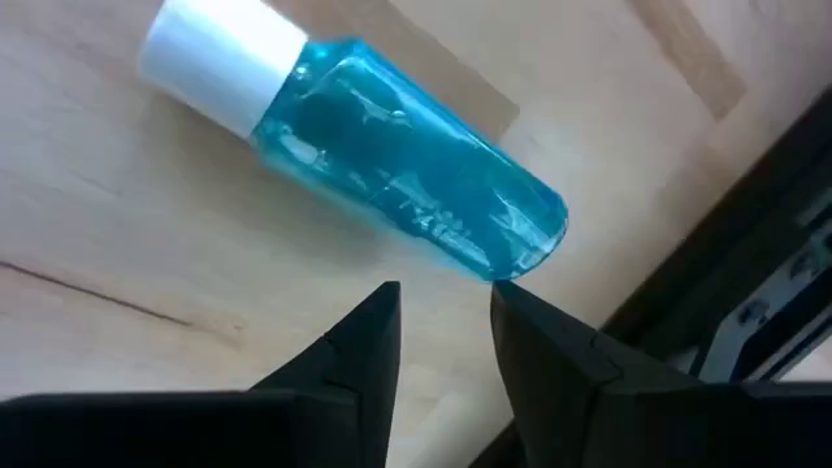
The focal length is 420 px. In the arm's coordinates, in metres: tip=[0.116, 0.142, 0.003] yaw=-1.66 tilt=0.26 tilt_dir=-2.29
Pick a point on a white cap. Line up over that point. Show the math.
White cap: at (224, 46)
Going straight down, the gripper lands at: (438, 269)
Gap right in the picture: about -0.043 m
Gap up in the picture: about 0.062 m
Picture right, in the arm's axes = (cos(yaw), sin(yaw)) = (cos(-1.66), sin(-1.66)) = (-0.089, -0.996)
Picture up, in the arm's axes = (-sin(yaw), cos(yaw)) = (0.996, -0.089)
Move = gap right * picture right + gap up * picture up = -0.043 * (-0.089, -0.996) + 0.062 * (0.996, -0.089) = (0.066, 0.037) m
Goal = tip + move = (0.116, 0.142) + (0.066, 0.037) = (0.182, 0.179) m
Distance to move = sqrt(0.066^2 + 0.037^2) = 0.076 m
Lined up before moving (within 0.02 m)? 0.076 >= 0.02, so no
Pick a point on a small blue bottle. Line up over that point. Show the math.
Small blue bottle: at (342, 125)
Going straight down, the gripper lands at: (438, 269)
Gap right in the picture: about -0.025 m
Gap up in the picture: about 0.048 m
Picture right, in the arm's axes = (cos(yaw), sin(yaw)) = (cos(-1.66), sin(-1.66)) = (-0.089, -0.996)
Picture up, in the arm's axes = (-sin(yaw), cos(yaw)) = (0.996, -0.089)
Move = gap right * picture right + gap up * picture up = -0.025 * (-0.089, -0.996) + 0.048 * (0.996, -0.089) = (0.050, 0.021) m
Goal = tip + move = (0.116, 0.142) + (0.050, 0.021) = (0.166, 0.163) m
Distance to move = sqrt(0.050^2 + 0.021^2) = 0.054 m
Lined up before moving (within 0.02 m)? 0.054 >= 0.02, so no
